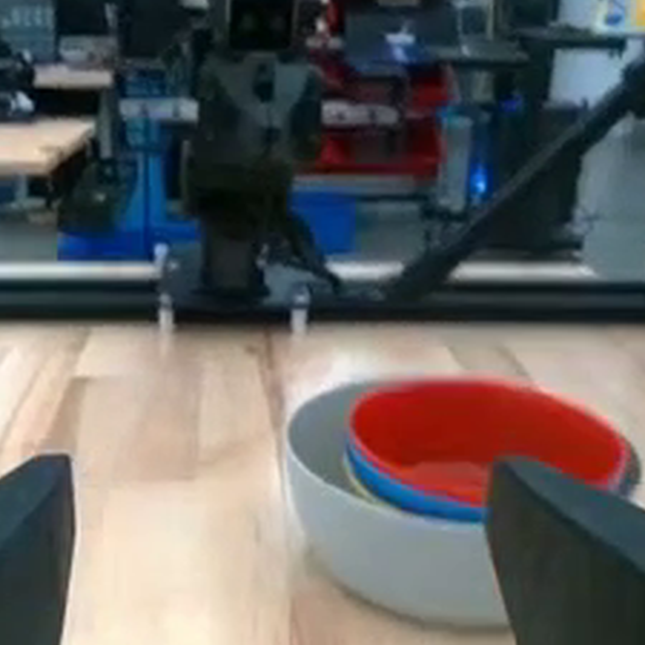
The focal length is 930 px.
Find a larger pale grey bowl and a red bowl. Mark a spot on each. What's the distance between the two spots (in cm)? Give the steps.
Larger pale grey bowl: pixel (408, 560), depth ≈ 37.5 cm
Red bowl: pixel (434, 425), depth ≈ 46.0 cm
Gap across the image ≈ 5.7 cm
Depth gap = 46.0 - 37.5 = 8.5 cm
Distance = √(gap across the image² + depth gap²) = √(5.7² + 8.5²) = 10.2 cm
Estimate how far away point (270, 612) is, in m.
0.40
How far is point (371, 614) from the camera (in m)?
0.40
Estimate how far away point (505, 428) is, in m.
0.46
